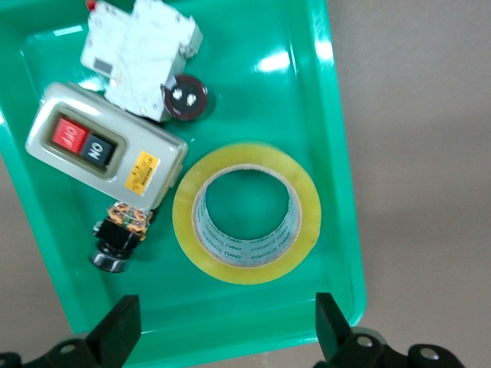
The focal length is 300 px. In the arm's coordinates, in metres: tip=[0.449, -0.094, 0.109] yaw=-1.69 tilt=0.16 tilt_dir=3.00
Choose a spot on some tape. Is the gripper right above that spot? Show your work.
Tape: pixel (235, 261)
Spot straight below the gripper: (237, 223)
Error right in the image: about 0.000 m
Error up in the image: about -0.018 m
Image right, in the arm's axes = (cos(yaw), sin(yaw)) = (cos(-1.69), sin(-1.69)) = (-0.119, -0.993)
Image up, in the arm's axes = (-sin(yaw), cos(yaw)) = (0.993, -0.119)
Move = error right * image right + error up * image up = 0.000 * (-0.119, -0.993) + (-0.018) * (0.993, -0.119) = (-0.018, 0.002) m
New position = tip + move = (0.449, -0.094) + (-0.018, 0.002) = (0.431, -0.092) m
Distance to move = sqrt((-0.018)^2 + 0.002^2) = 0.018 m
Lined up (within 0.02 m)? 0.018 < 0.02, so yes
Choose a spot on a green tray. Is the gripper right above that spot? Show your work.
Green tray: pixel (265, 59)
Spot straight below the gripper: (237, 223)
Error right in the image: about 0.028 m
Error up in the image: about 0.141 m
Image right, in the arm's axes = (cos(yaw), sin(yaw)) = (cos(-1.69), sin(-1.69)) = (-0.119, -0.993)
Image up, in the arm's axes = (-sin(yaw), cos(yaw)) = (0.993, -0.119)
Move = error right * image right + error up * image up = 0.028 * (-0.119, -0.993) + 0.141 * (0.993, -0.119) = (0.137, -0.045) m
New position = tip + move = (0.449, -0.094) + (0.137, -0.045) = (0.586, -0.139) m
Distance to move = sqrt(0.137^2 + (-0.045)^2) = 0.144 m
Lined up (within 0.02 m)? 0.144 >= 0.02, so no
